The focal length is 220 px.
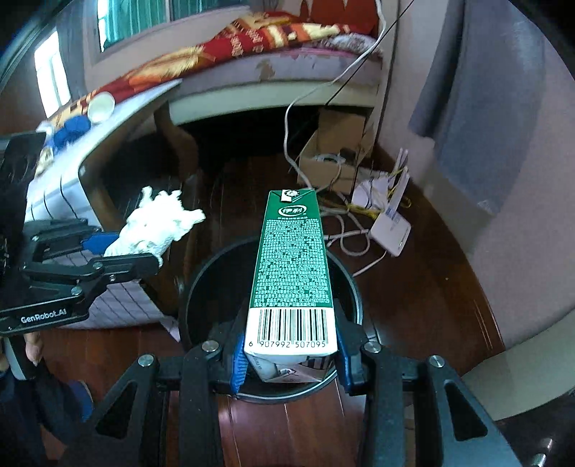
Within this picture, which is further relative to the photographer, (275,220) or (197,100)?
(197,100)

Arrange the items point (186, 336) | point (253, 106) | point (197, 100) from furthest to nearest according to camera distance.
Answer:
point (253, 106), point (197, 100), point (186, 336)

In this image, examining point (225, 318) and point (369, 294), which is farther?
point (369, 294)

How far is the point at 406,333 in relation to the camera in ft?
1.53

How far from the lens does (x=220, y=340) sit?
82 mm

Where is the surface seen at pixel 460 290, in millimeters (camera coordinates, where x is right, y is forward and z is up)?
(508, 503, -127)

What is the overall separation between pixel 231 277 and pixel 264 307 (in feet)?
0.95

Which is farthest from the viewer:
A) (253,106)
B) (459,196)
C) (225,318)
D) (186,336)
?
(253,106)

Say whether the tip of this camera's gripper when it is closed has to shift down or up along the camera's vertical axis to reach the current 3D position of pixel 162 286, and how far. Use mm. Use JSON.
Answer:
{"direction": "down", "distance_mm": 40}

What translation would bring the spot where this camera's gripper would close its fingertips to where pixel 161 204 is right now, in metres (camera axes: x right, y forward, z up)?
(-0.100, 0.017, 0.070)

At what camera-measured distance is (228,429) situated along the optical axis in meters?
0.34

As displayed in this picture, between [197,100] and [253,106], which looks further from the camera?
[253,106]

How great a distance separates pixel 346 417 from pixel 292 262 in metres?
0.45

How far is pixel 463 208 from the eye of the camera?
0.48 m

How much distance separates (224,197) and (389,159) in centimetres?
68.7

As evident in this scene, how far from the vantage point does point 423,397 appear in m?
0.06

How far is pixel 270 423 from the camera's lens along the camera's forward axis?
358mm

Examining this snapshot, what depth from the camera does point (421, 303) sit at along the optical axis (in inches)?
20.05

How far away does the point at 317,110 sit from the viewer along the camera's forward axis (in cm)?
79.0

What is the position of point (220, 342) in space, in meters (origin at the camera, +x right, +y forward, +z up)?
(-0.028, 0.080, -0.038)

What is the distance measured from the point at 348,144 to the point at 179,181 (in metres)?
0.68

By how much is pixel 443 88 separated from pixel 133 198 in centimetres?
97.2

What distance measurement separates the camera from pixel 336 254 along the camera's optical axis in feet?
1.98

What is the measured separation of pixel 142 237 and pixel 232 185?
0.72 meters

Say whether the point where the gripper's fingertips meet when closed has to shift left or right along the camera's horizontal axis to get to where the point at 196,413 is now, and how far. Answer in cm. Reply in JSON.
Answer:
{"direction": "left", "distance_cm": 2.7}

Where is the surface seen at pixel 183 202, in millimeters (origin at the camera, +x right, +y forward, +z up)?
(-334, 626, 144)

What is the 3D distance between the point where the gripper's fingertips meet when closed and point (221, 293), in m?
0.27
